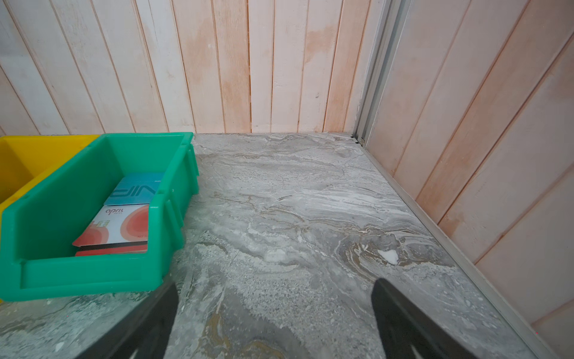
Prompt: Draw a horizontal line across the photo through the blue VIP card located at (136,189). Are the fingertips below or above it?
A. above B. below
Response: B.

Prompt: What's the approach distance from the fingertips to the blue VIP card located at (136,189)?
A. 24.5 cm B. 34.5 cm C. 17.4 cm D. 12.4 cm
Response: C.

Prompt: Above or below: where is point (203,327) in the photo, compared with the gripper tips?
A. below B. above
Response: A.

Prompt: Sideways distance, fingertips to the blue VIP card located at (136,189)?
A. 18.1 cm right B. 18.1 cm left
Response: B.

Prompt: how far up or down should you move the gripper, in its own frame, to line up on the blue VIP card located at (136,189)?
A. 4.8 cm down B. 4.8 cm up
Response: A.

